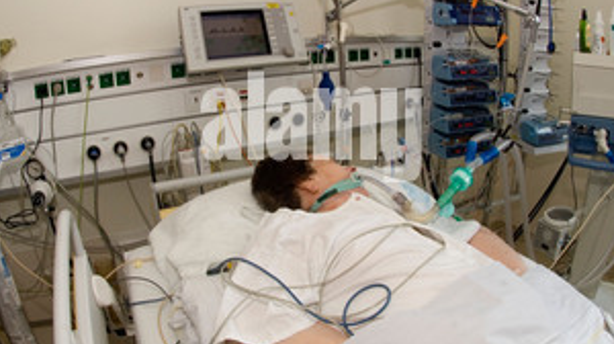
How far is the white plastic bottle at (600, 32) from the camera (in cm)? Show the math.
Edges: (598, 10), (600, 54)
Actual span ≈ 18.2 cm
Span in pixels = √((600 − 598)² + (54 − 10)²) = 44 px
Focal length ≈ 440 px
Depth = focal length × actual span ÷ span in pixels = 440 × 18.2 ÷ 44 = 182.0 cm
